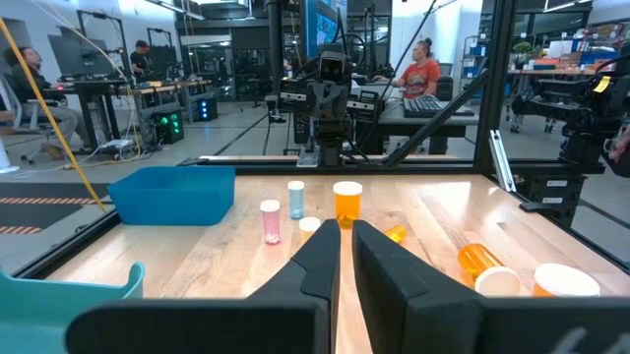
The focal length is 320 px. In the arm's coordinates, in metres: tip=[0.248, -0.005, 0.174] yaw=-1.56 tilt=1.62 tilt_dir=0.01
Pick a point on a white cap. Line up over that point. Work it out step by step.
White cap: pixel (558, 278)
Going straight down, the gripper lands: below the image
Offset right in the image ≈ 0.200 m
Offset up in the image ≈ 0.141 m
Image right, in the arm's axes = (cos(yaw), sin(yaw)) = (cos(-1.56), sin(-1.56)) = (0.011, -1.000)
Image up, in the arm's axes = (-sin(yaw), cos(yaw)) = (1.000, 0.011)
Move = offset right * image right + offset up * image up = 0.200 * (0.011, -1.000) + 0.141 * (1.000, 0.011) = (0.143, -0.198) m
Target = tip + move = (0.248, -0.005) + (0.143, -0.198) = (0.391, -0.203) m
Length of the move = sqrt(0.143^2 + (-0.198)^2) = 0.244 m
Lined up already (within 0.02 m)? 0.244 >= 0.02, so no
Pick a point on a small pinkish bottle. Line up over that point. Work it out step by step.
Small pinkish bottle: pixel (270, 206)
Going straight down, the gripper lands: below the image
Offset right in the image ≈ -0.080 m
Offset up in the image ≈ 0.323 m
Image right, in the arm's axes = (cos(yaw), sin(yaw)) = (cos(-1.56), sin(-1.56)) = (0.011, -1.000)
Image up, in the arm's axes = (-sin(yaw), cos(yaw)) = (1.000, 0.011)
Move = offset right * image right + offset up * image up = -0.080 * (0.011, -1.000) + 0.323 * (1.000, 0.011) = (0.322, 0.084) m
Target = tip + move = (0.248, -0.005) + (0.322, 0.084) = (0.570, 0.079) m
Length of the move = sqrt(0.322^2 + 0.084^2) = 0.333 m
Lined up already (within 0.02 m)? 0.333 >= 0.02, so no
